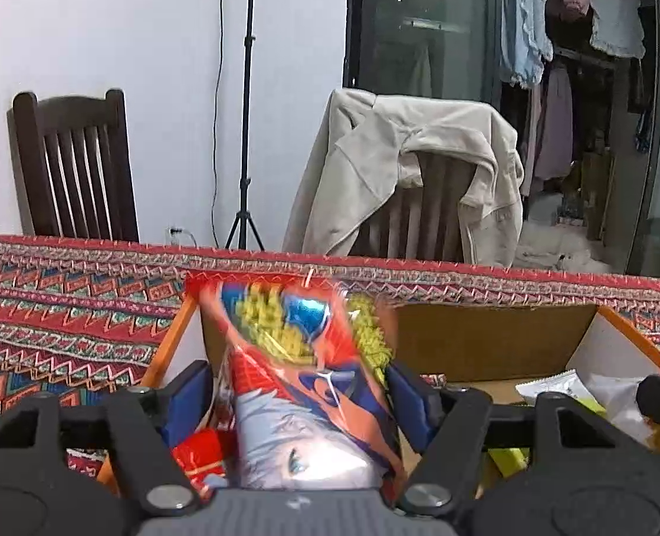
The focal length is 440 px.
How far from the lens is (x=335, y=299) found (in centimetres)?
17.2

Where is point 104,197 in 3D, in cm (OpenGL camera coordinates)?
(-51.6, 16.2, -91.0)

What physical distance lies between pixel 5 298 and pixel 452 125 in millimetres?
996

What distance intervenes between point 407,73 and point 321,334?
190.9 cm

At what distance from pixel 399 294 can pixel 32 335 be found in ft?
1.228

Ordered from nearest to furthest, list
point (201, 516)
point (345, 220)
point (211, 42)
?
1. point (201, 516)
2. point (345, 220)
3. point (211, 42)

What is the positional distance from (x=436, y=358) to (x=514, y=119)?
3012mm

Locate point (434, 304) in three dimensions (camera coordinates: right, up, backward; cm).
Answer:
(7.4, -2.6, -30.7)

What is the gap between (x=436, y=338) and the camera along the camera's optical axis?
1.039 ft

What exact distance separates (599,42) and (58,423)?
3201 mm

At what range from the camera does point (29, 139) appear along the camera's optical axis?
60.9cm

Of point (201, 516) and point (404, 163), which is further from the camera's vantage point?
point (404, 163)

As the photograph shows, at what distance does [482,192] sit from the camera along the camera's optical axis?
3.436 feet

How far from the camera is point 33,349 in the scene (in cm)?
31.2

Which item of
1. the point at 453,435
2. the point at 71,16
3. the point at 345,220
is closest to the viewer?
the point at 453,435

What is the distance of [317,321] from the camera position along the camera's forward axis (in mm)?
161

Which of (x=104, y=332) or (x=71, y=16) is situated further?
(x=71, y=16)

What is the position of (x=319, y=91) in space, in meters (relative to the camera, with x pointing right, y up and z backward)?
(-0.034, 0.712, -1.682)

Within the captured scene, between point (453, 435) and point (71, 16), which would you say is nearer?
point (453, 435)

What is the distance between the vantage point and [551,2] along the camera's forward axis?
2117mm

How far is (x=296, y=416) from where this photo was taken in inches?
4.97

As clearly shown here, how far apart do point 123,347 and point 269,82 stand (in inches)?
58.65

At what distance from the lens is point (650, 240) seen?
84.53 inches
